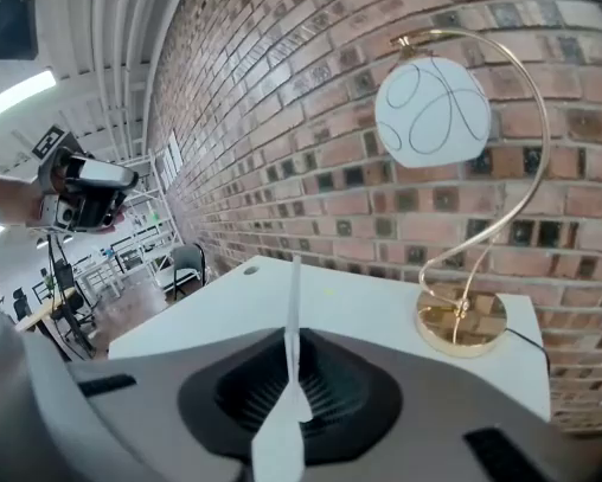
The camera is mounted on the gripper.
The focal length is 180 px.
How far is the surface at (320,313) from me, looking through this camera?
34.9 centimetres

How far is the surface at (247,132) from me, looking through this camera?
52.8 centimetres

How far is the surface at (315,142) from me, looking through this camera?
39.2 centimetres

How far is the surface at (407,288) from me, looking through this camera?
34.2 centimetres

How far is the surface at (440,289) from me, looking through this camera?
29.7 centimetres

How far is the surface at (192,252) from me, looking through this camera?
115.3 centimetres

